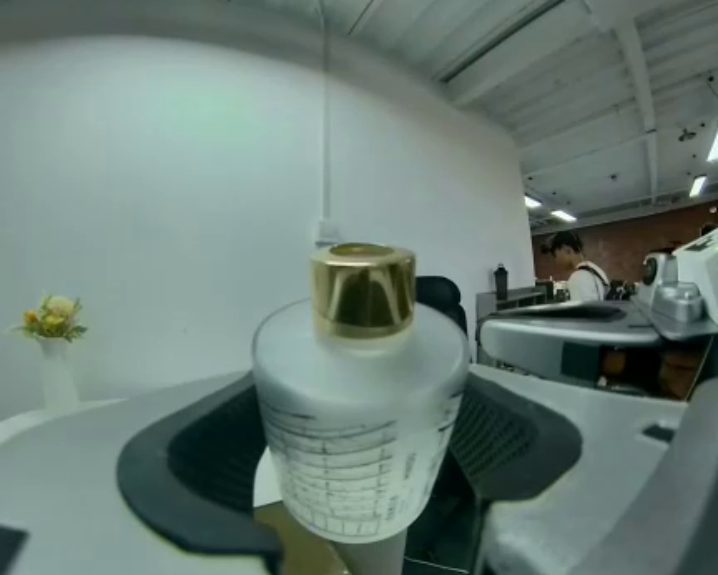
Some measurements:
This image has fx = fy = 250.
Q1. Find the distance between the spot at column 437, row 236 and the camera. Roughly is fine.
A1. approx. 130 centimeters

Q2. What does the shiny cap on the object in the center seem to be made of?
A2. Gold-colored metal

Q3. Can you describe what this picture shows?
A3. A frosted bottle with a gold cap is close to the camera between dark gripper fingers, with a white wall, a vase of yellow flowers and a person in the background.

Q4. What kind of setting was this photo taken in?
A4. An indoor workspace or lab

Q5. What's the straight distance from the spot at column 167, row 160 over to the small bottle near column 361, row 411? Roughly is fine.
A5. approx. 104 centimeters

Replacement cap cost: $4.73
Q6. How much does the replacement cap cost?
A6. The replacement cap costs $4.73.

Q7. What depth does the camera see the small bottle near column 361, row 411 at? Roughly is fine.
A7. approx. 6 centimeters

Q8. Farther one, the spot at column 167, row 160 or the spot at column 487, row 276?
A8. the spot at column 487, row 276

